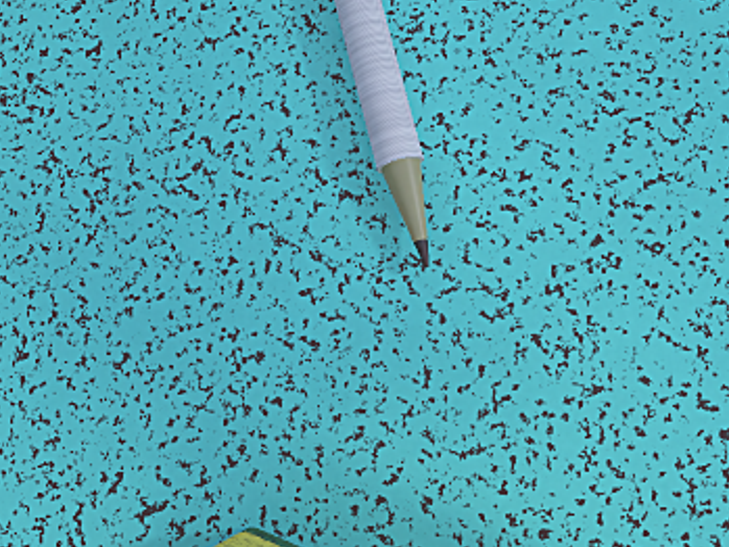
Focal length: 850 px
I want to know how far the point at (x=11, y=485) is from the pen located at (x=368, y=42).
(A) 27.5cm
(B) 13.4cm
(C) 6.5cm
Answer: B
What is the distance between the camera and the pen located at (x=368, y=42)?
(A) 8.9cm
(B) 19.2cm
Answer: B
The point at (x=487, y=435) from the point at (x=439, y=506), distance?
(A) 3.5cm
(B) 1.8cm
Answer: B
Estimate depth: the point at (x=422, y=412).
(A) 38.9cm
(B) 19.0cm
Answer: B
